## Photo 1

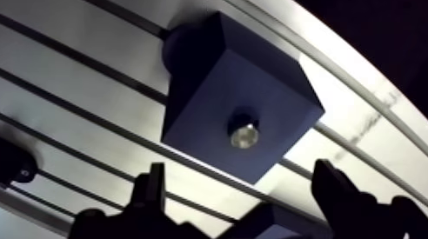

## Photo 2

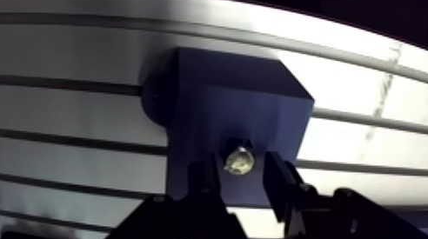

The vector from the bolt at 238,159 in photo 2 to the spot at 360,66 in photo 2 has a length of 139 mm.
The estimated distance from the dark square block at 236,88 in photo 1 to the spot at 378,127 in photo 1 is 181 mm.
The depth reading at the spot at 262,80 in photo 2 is 188 mm.
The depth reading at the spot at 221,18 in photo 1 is 218 mm.
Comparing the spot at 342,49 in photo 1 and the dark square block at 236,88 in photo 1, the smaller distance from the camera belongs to the dark square block at 236,88 in photo 1.
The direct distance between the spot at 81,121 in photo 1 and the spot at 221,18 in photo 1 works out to 155 mm.
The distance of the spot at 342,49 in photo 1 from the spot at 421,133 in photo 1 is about 141 mm.
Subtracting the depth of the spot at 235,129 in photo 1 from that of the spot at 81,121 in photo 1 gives 90 mm.
